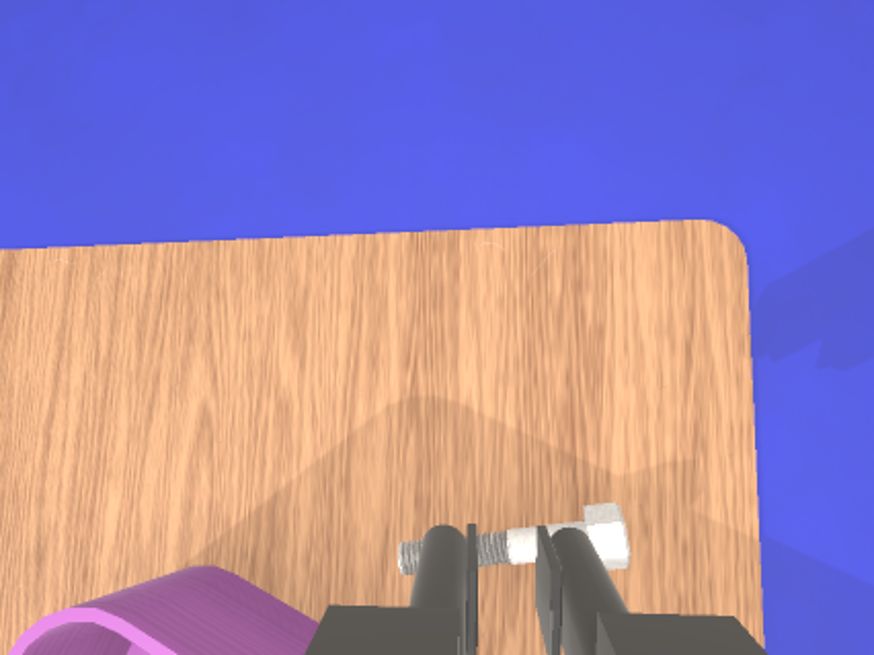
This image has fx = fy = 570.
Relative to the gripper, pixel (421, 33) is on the left.
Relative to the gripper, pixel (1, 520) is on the left.
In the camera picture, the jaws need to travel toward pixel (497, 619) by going down.
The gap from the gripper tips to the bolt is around 4.8cm.
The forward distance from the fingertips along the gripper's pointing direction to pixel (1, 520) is 8.9cm.
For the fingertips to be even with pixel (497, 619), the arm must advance 5.4cm.
